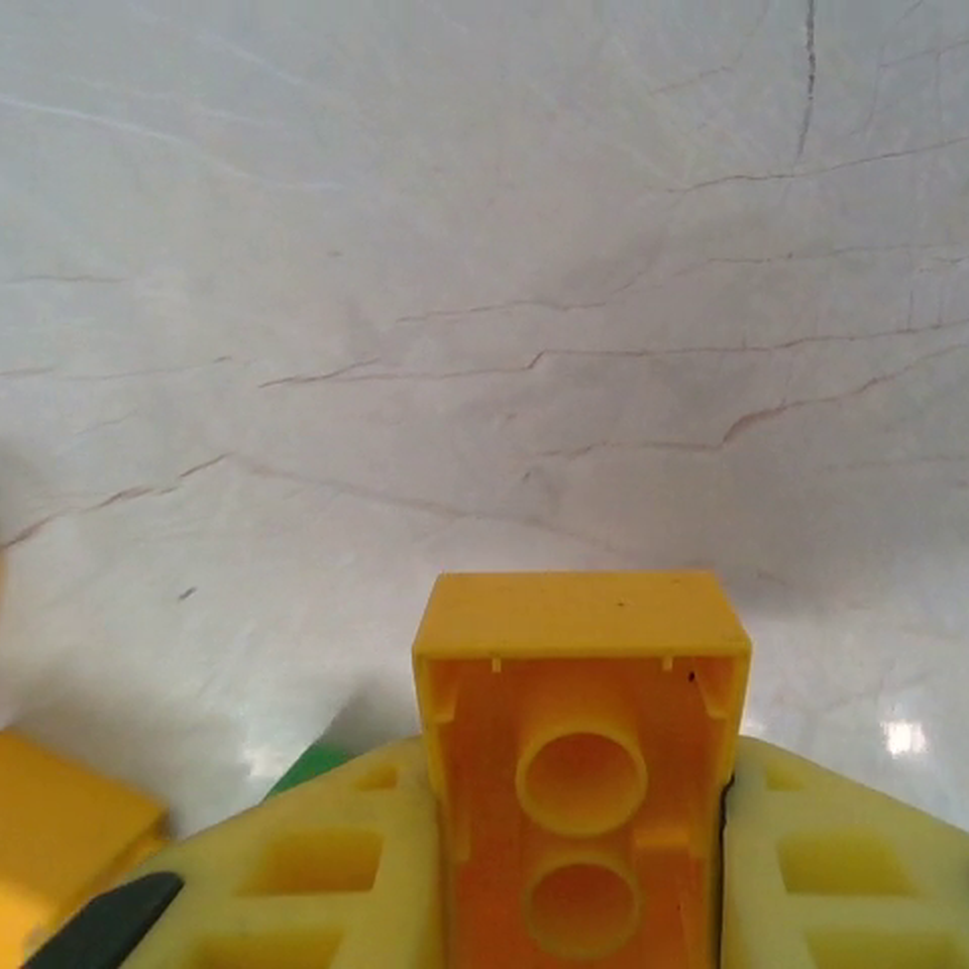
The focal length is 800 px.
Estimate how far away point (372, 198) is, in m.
0.134
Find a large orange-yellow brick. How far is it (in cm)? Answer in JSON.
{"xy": [33, 832], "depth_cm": 14.3}
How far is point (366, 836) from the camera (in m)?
0.070
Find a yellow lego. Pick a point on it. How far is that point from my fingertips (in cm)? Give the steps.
Where the fingertips would meet: at (576, 786), depth ≈ 9.3 cm
Yellow lego: at (580, 695), depth ≈ 7.4 cm
Forward = object depth - fingertip depth = 7.4 - 9.3 = -1.9 cm
Right of the fingertips ≈ 0.0 cm
Down from the fingertips ≈ -1.6 cm
Distance = sqrt(forward^2 + right^2 + down^2) = sqrt((-1.9)^2 + 0.0^2 + (-1.6)^2) = 2.5 cm
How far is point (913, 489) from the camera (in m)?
0.131
